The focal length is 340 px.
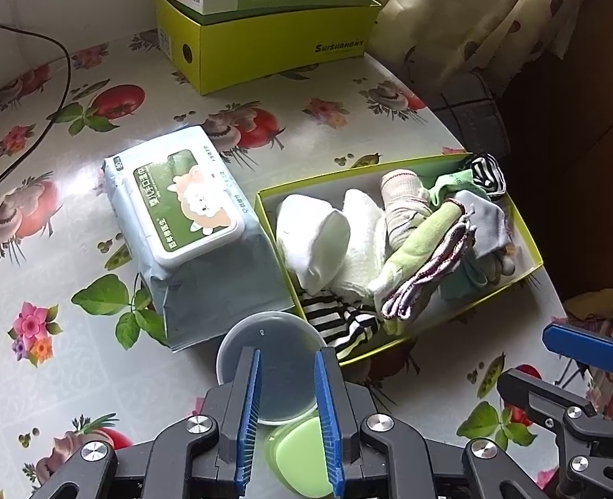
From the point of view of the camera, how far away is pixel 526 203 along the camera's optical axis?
0.93 meters

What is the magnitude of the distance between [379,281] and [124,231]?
7.57 inches

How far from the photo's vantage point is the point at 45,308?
0.747 feet

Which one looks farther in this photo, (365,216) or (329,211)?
(365,216)

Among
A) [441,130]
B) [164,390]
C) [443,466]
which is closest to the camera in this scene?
[443,466]

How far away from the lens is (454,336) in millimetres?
296

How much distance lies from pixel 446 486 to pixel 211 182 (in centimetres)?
22.7

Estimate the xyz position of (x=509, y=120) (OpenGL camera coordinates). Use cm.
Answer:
(59.2, 37.9, -81.8)

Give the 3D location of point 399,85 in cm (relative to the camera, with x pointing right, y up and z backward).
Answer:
(13.8, 24.1, -45.1)

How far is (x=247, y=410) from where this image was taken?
8.5 centimetres

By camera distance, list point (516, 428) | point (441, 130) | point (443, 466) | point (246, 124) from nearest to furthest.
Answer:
point (443, 466) < point (516, 428) < point (246, 124) < point (441, 130)

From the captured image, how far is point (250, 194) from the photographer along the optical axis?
1.042 feet

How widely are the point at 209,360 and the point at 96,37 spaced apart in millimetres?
475

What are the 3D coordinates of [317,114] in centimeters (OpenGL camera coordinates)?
(1.4, 16.1, -38.7)

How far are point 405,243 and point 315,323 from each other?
9.2cm

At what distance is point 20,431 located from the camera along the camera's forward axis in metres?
0.18

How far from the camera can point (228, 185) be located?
24.3 centimetres

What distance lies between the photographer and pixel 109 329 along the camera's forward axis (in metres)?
0.24

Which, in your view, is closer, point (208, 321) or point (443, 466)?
point (443, 466)

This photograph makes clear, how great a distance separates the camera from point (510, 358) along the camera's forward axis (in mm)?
299

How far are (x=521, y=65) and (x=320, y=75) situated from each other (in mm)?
668

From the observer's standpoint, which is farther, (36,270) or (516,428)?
(516,428)

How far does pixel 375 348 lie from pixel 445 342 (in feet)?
0.27
